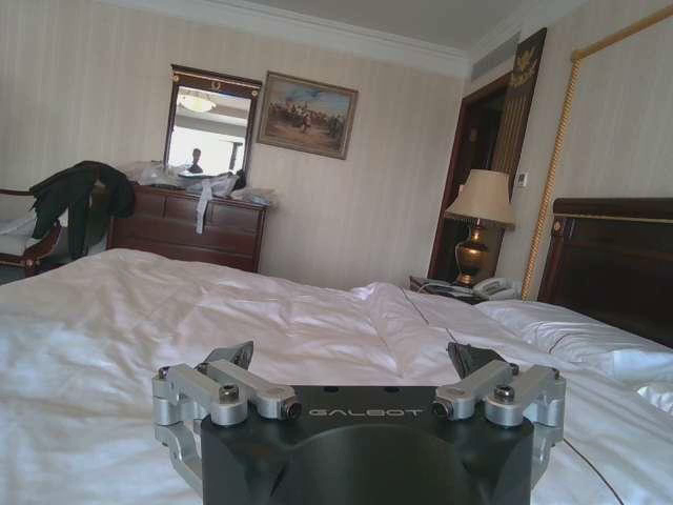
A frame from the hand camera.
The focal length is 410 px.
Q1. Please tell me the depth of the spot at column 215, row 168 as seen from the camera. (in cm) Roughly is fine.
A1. 359

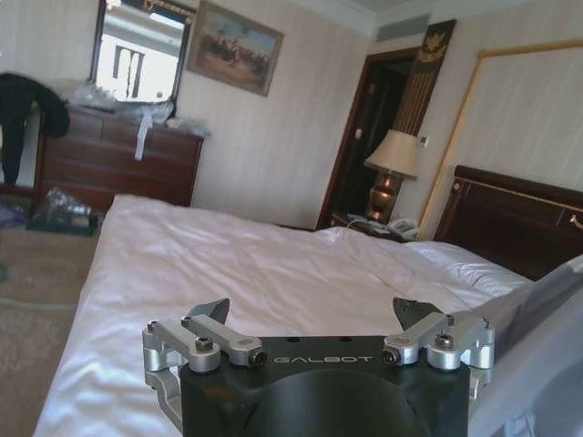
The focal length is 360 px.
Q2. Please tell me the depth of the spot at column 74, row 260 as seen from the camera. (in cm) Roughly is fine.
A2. 227

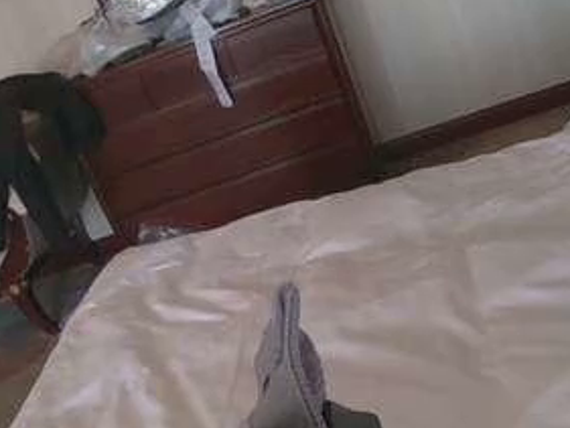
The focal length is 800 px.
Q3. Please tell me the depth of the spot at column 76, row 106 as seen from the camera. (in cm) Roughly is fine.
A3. 314

